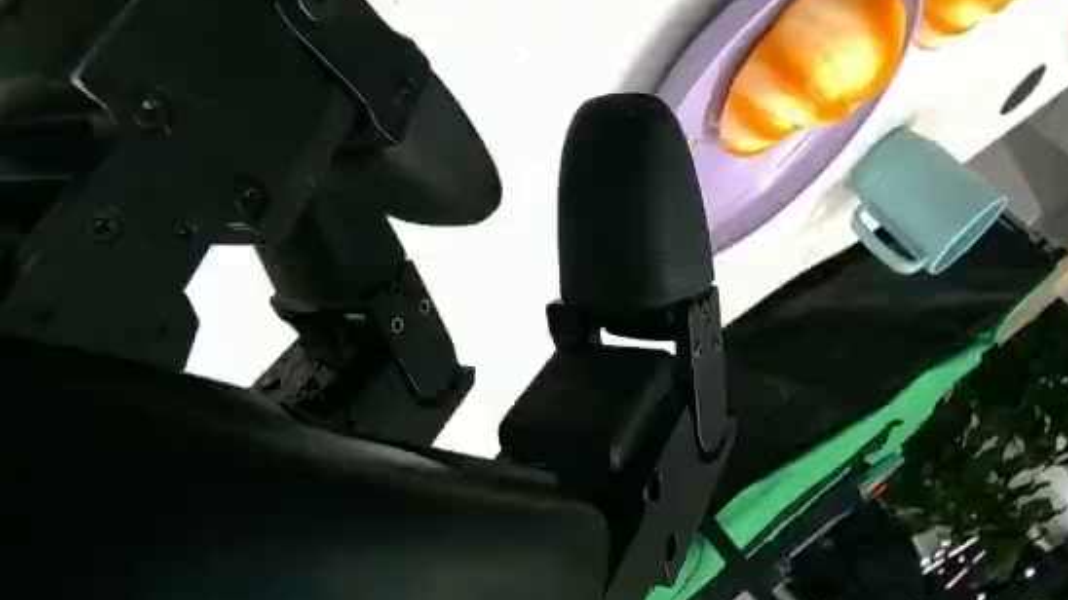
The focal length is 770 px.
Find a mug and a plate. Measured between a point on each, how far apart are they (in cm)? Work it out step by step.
Mug: at (928, 199), depth ≈ 56.1 cm
Plate: at (681, 71), depth ≈ 31.6 cm
Offset in the image plane ≈ 20.0 cm
Depth offset = 56.1 − 31.6 = 24.5 cm
Distance = √(offset in the image plane² + depth offset²) = √(20.0² + 24.5²) = 31.6 cm
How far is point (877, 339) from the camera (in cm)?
106.2
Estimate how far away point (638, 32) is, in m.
0.301
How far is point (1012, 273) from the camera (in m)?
1.133
